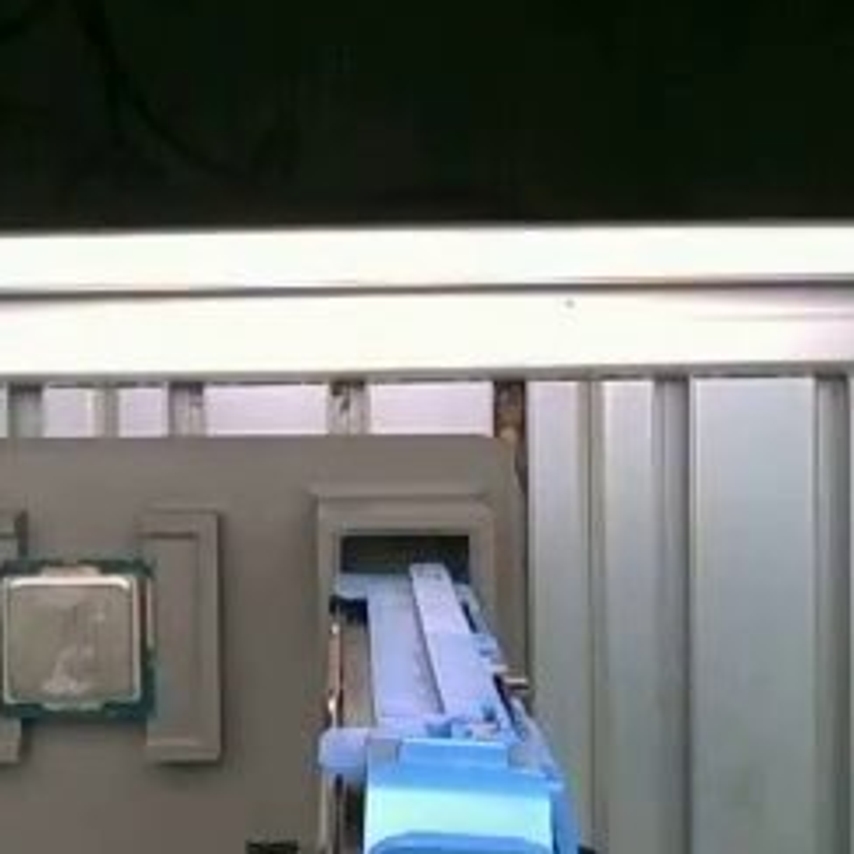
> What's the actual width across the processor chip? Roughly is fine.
Something like 34 mm.
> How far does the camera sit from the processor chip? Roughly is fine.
Depth: 323 mm.
